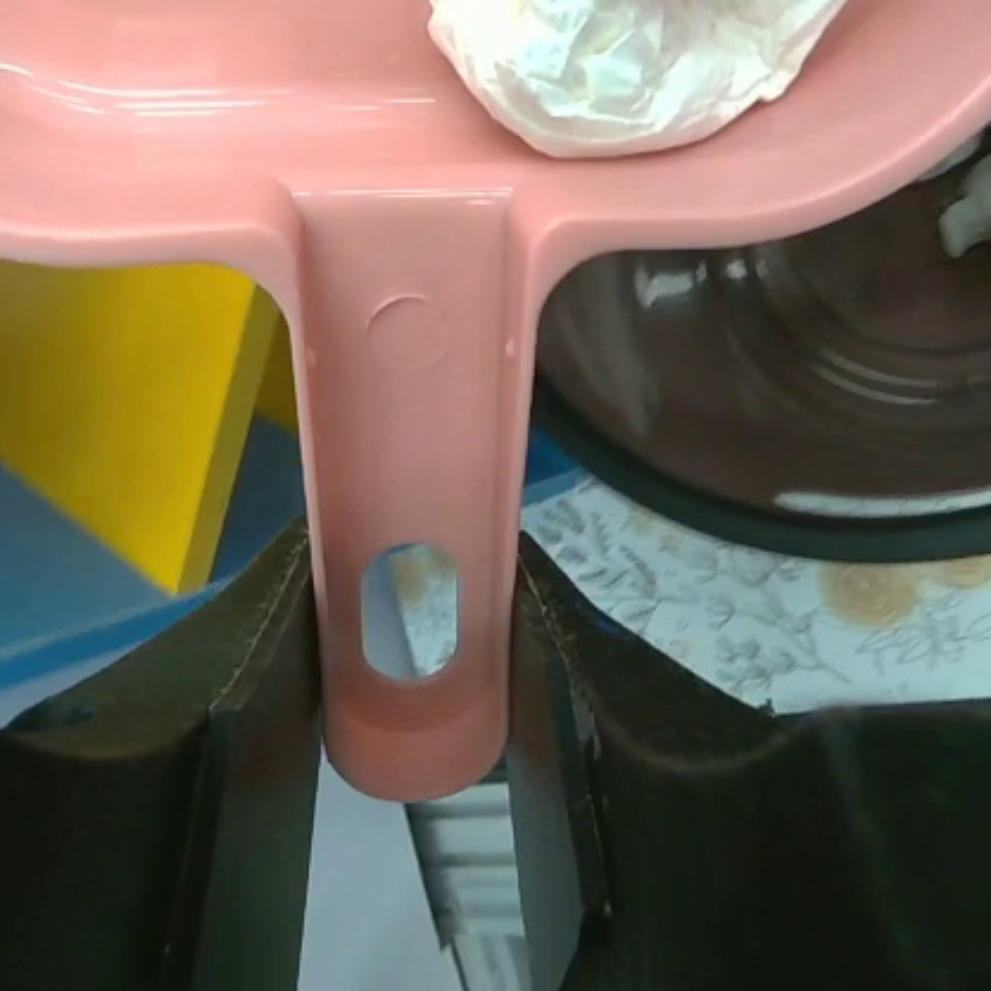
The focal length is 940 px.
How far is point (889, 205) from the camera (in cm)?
38.9
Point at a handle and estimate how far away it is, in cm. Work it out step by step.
Pixel: (412, 324)
Edge pixels: (307, 496), (519, 496)
Apparent size = 519 - 307 = 212 px
Actual size ≈ 2.5 cm
Distance = focal length · actual size / apparent size = 940 · 2.5 / 212 = 11.1 cm
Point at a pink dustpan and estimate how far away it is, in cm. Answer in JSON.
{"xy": [70, 58], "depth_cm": 10.6}
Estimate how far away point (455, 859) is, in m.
0.552
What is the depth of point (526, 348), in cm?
10.1
